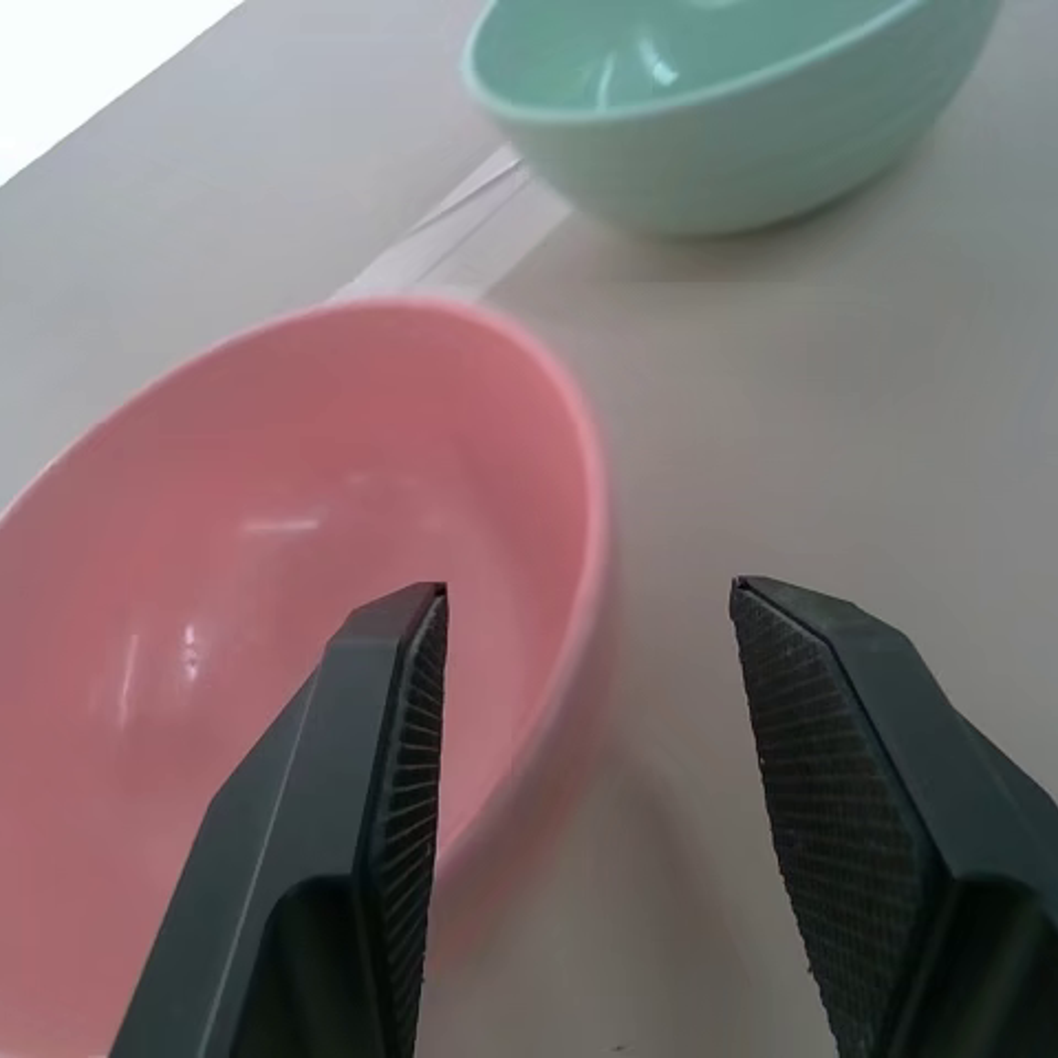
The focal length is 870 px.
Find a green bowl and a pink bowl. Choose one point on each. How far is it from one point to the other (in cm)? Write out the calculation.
Green bowl: pixel (763, 89), depth ≈ 18.4 cm
Pink bowl: pixel (419, 490), depth ≈ 20.2 cm
Offset across the image ≈ 11.4 cm
Depth offset = 20.2 − 18.4 = 1.8 cm
Distance = √(offset across the image² + depth offset²) = √(11.4² + 1.8²) = 11.5 cm
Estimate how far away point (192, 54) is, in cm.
60.6
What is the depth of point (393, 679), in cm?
7.4
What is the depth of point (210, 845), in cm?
6.2
